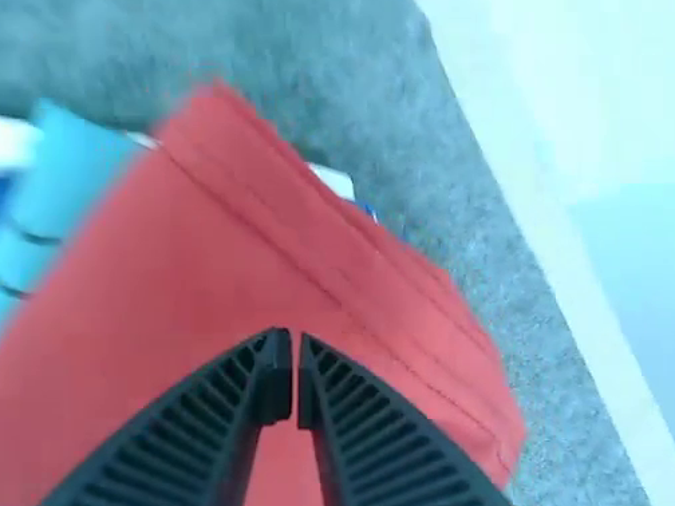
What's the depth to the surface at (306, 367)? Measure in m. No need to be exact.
Around 0.12 m.
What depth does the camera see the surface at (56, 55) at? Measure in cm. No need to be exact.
Approximately 22 cm.
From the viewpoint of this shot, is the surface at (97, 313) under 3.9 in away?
no
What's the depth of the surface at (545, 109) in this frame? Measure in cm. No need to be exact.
It's about 29 cm away.
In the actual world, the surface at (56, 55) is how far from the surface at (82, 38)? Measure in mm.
~11 mm
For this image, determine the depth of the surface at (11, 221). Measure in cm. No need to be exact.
Close to 15 cm.
